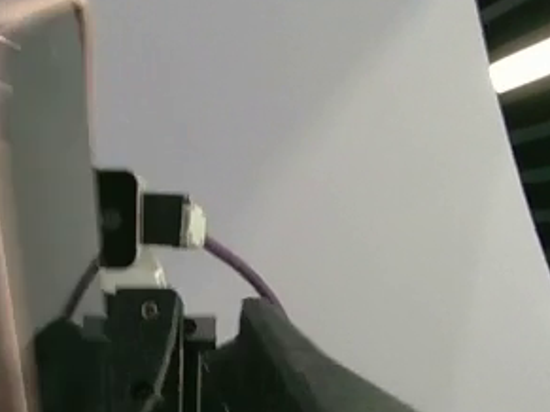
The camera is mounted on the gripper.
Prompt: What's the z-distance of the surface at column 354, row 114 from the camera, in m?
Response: The surface at column 354, row 114 is at a depth of 0.906 m.

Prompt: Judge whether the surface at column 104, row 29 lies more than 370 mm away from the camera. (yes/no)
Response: Yes

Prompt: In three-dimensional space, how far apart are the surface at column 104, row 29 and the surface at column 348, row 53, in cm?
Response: Taking depth into account, the surface at column 104, row 29 and the surface at column 348, row 53 are 29.0 cm apart.

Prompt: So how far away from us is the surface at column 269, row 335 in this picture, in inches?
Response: The depth of the surface at column 269, row 335 is 4.6 in.

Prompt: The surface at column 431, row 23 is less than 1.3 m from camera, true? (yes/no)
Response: Yes

